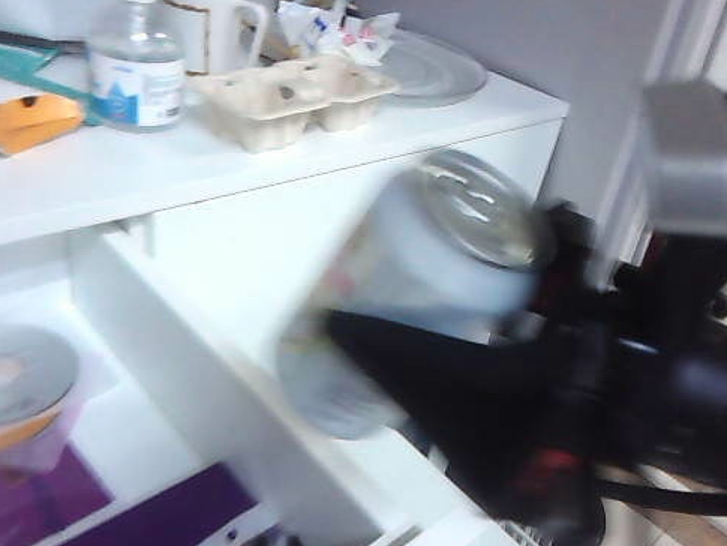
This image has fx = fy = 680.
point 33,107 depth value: 53.6 centimetres.
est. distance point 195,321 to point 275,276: 21.0 centimetres.
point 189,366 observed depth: 48.8 centimetres.
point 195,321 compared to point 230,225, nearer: Point 195,321.
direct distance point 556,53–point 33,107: 68.5 centimetres.
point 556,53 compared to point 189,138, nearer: Point 189,138.
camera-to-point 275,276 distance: 68.3 centimetres.
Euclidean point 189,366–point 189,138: 23.6 centimetres.
